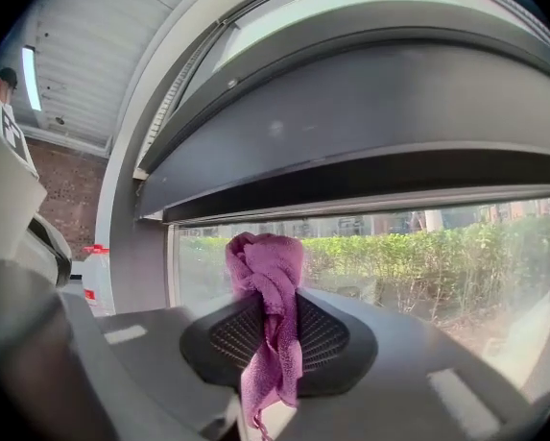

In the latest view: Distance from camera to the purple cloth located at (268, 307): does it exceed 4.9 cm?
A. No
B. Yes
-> B
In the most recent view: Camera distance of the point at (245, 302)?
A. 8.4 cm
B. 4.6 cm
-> A
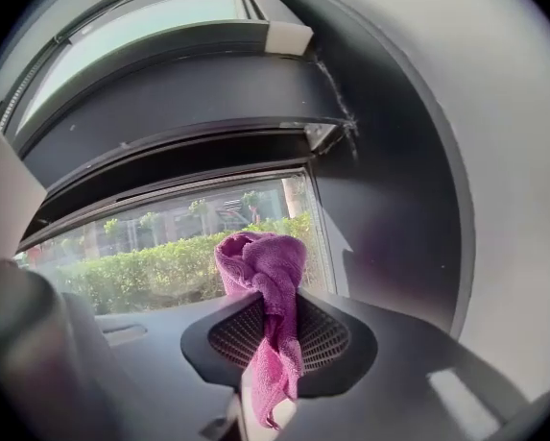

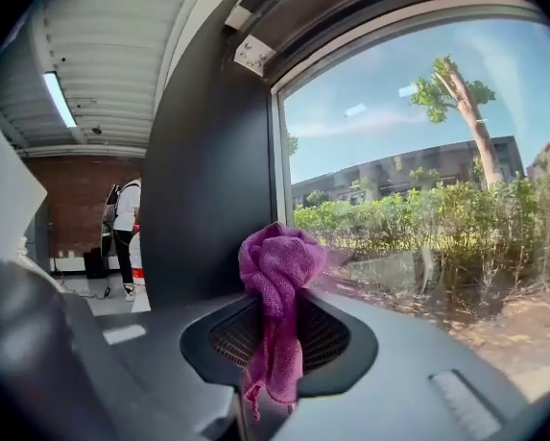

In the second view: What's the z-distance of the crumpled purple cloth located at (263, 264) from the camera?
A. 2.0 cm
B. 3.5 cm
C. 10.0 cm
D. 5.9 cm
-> C
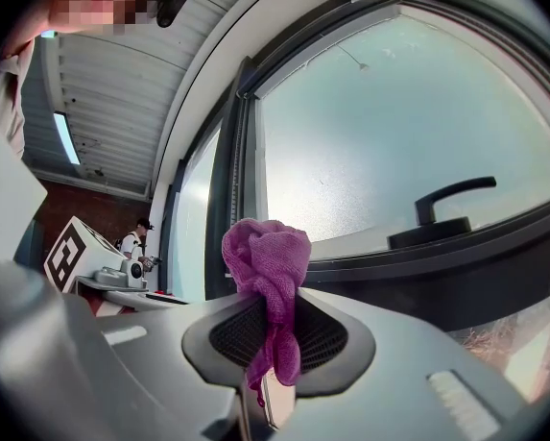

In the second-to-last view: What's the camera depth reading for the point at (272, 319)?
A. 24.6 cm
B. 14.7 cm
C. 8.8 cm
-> C
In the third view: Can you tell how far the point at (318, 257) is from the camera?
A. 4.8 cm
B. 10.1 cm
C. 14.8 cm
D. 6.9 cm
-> B
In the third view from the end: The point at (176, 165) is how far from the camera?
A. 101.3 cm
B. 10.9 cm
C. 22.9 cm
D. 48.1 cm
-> B
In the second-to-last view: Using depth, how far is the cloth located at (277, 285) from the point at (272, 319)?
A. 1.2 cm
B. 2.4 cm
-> B
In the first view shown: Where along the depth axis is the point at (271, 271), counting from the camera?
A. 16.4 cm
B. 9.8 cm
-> B
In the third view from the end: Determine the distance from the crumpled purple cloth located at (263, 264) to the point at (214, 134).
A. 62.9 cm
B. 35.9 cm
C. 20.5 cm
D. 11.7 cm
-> D
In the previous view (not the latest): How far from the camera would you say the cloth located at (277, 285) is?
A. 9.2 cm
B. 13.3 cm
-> A
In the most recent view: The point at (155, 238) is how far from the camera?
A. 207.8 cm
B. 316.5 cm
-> A
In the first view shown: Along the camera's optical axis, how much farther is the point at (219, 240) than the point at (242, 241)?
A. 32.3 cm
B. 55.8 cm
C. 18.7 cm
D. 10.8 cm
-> D
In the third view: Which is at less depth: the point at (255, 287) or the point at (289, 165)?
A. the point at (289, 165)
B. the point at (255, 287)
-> B
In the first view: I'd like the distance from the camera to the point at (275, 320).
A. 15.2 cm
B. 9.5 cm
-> B
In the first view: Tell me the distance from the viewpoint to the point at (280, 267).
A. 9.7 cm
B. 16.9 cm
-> A
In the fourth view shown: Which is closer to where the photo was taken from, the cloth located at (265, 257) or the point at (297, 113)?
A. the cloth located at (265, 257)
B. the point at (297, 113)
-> A
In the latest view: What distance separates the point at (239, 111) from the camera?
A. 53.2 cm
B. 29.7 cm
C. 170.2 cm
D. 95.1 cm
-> A
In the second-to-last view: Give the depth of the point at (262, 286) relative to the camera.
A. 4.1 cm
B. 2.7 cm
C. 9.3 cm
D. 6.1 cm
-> C
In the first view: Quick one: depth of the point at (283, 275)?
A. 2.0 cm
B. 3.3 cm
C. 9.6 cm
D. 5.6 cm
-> C
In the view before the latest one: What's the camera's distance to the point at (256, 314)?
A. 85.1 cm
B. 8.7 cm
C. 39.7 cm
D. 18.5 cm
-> B
